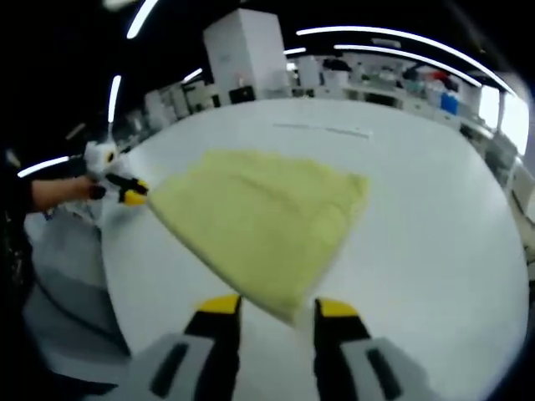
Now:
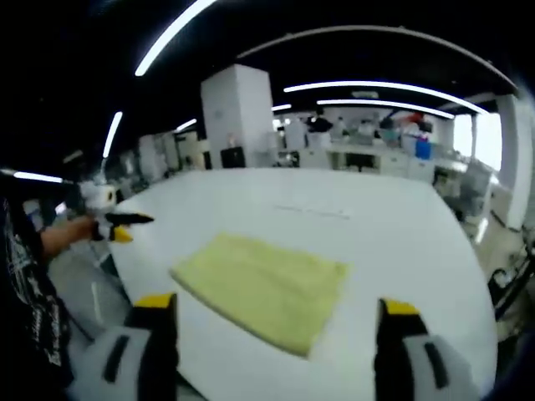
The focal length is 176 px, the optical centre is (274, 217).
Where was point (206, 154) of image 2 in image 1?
[214, 97]
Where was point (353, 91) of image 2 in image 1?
[373, 38]
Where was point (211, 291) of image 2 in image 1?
[173, 217]
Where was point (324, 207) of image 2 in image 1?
[338, 125]
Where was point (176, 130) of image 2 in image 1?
[183, 81]
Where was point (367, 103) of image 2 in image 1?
[388, 52]
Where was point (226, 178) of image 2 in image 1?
[233, 110]
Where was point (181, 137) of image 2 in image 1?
[190, 87]
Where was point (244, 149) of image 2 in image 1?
[254, 87]
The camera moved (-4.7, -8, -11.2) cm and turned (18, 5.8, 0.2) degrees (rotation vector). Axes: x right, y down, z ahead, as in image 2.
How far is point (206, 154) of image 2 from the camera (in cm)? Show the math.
In image 1: (214, 97)
Lens distortion: too large to triangulate
Estimated depth ≈ 339.1 cm
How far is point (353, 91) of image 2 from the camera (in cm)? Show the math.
In image 1: (373, 38)
Lens distortion: too large to triangulate
Estimated depth ≈ 463.7 cm
